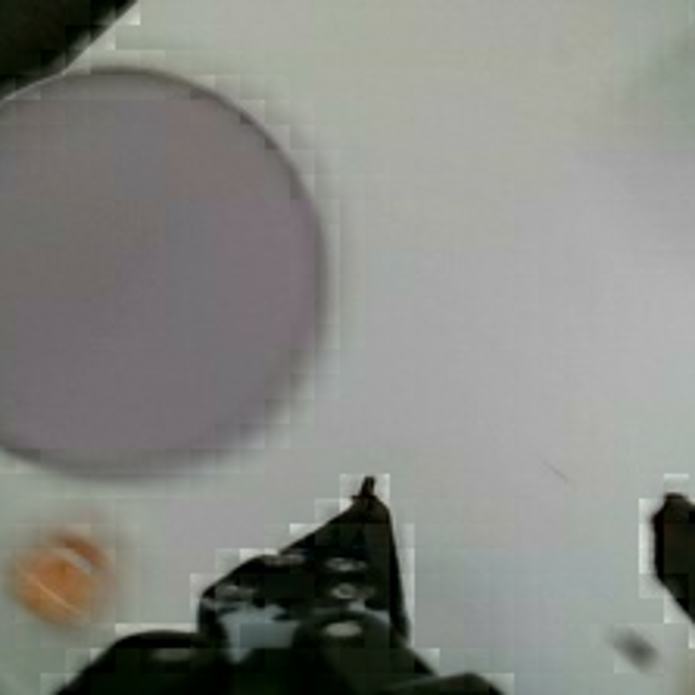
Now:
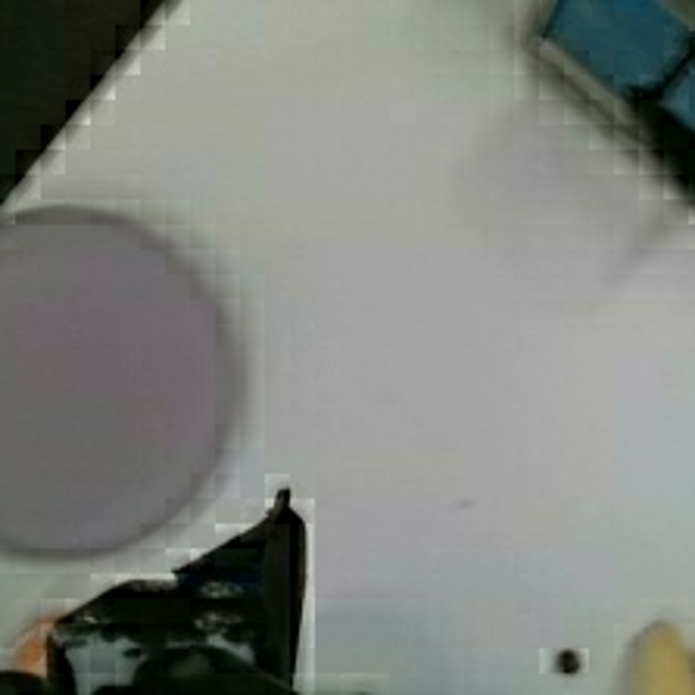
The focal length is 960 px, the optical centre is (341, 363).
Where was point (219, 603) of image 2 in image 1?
on the gripper
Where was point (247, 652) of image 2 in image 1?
on the gripper
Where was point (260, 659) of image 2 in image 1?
on the gripper
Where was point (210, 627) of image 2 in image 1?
on the gripper
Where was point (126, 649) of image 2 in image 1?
on the gripper
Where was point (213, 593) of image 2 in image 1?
on the gripper
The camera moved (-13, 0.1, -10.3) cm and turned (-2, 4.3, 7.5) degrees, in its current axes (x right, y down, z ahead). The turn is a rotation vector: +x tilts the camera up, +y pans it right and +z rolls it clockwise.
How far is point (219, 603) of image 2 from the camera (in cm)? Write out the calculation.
Same point in image 1: it moves with the camera, so can't triangulate
Depth by eye ≈ 11.8 cm
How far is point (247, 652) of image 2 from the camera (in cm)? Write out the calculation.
Same point in image 1: it moves with the camera, so can't triangulate
Depth by eye ≈ 10.8 cm
